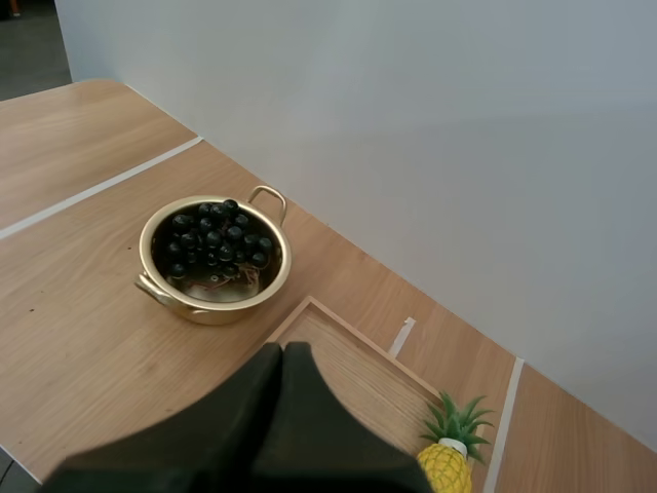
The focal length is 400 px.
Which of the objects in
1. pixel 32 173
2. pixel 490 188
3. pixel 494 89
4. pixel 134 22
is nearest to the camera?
pixel 494 89

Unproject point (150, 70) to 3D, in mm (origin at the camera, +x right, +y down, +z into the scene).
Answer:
(-297, -296, 649)

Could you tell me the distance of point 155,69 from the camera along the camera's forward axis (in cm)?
64.2

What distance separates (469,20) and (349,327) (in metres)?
0.354

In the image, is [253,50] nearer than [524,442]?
No

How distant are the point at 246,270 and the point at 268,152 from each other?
0.737 feet

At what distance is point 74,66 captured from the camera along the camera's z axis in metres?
0.742

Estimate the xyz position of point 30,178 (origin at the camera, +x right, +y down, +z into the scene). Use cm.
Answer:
(-39.0, -9.4, 51.0)

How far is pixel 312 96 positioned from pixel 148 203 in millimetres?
268

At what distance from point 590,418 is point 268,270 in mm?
487

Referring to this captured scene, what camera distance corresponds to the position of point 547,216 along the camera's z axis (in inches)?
17.59

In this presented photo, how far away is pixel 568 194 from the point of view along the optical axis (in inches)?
16.62

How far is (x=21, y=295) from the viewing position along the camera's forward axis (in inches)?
16.31

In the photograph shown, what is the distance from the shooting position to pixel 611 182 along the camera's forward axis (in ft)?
1.296

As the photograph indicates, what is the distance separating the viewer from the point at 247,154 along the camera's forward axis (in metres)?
0.638

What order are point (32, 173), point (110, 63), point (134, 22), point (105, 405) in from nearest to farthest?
point (105, 405) → point (32, 173) → point (134, 22) → point (110, 63)

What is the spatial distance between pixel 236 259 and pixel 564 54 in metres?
0.387

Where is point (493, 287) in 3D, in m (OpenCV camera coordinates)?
(0.218, 0.049, 0.534)

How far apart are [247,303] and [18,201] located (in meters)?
0.325

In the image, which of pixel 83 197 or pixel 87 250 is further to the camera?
pixel 83 197

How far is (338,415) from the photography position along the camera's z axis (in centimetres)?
7.4

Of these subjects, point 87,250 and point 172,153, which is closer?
point 87,250

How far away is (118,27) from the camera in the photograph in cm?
63.3
